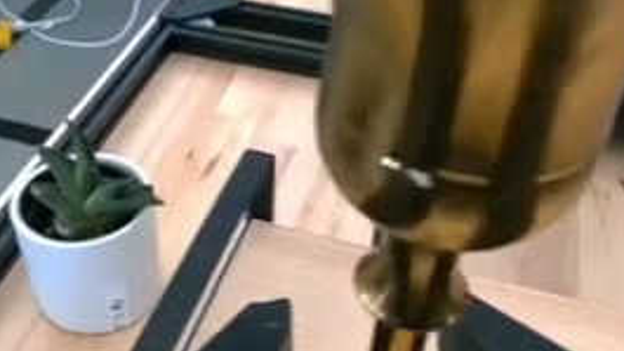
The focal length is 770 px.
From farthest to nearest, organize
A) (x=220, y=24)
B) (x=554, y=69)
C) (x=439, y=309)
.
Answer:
(x=220, y=24) > (x=439, y=309) > (x=554, y=69)

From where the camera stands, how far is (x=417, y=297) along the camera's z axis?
0.088m

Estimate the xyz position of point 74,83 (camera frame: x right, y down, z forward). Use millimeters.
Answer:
(-651, -250, 2081)

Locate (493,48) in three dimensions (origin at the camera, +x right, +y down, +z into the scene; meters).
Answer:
(0.015, -0.011, 0.065)

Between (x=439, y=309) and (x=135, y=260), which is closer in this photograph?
(x=439, y=309)

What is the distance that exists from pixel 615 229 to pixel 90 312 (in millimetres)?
347

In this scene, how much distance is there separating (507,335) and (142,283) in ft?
1.158

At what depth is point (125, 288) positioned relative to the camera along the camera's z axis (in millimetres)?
411

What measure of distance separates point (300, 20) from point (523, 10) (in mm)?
621

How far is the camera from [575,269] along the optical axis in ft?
1.602

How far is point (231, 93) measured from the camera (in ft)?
2.013

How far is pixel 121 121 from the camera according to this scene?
57.8 cm

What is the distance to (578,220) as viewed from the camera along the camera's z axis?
523 millimetres

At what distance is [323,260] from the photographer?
0.274 metres

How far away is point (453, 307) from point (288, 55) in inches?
22.04

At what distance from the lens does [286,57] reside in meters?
0.638

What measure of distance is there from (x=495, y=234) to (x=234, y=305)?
18.8cm

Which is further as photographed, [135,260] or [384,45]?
[135,260]

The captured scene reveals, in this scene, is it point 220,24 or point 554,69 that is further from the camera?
point 220,24

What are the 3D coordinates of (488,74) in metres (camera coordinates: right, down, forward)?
(0.015, -0.009, 0.066)

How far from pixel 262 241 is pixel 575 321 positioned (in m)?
0.113

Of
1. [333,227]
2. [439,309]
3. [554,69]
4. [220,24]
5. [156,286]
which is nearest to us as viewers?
[554,69]

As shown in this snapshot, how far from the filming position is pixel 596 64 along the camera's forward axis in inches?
2.63
